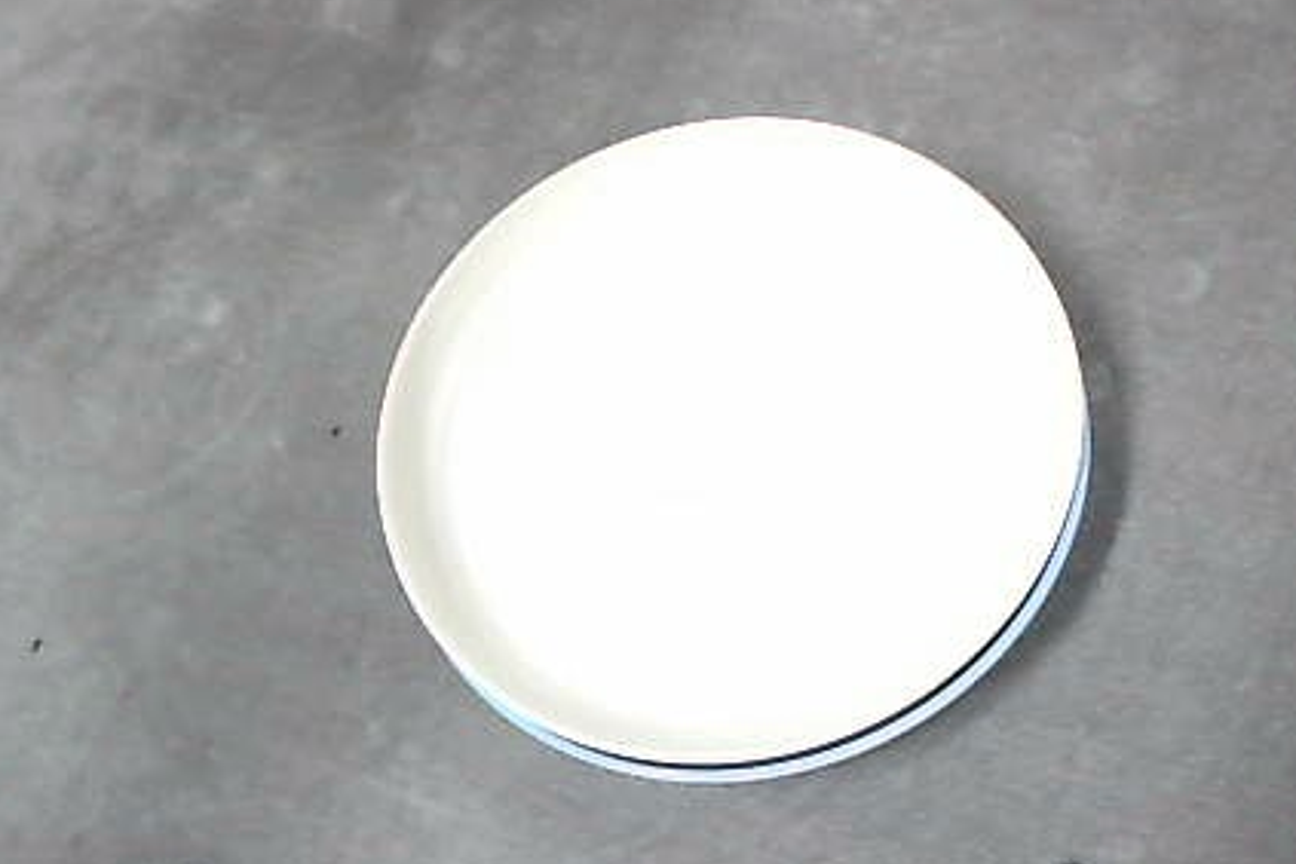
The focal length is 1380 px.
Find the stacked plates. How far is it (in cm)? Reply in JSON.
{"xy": [730, 436], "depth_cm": 42.5}
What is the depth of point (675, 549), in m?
0.41
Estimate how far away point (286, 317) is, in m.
0.50
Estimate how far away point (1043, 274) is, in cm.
39.6
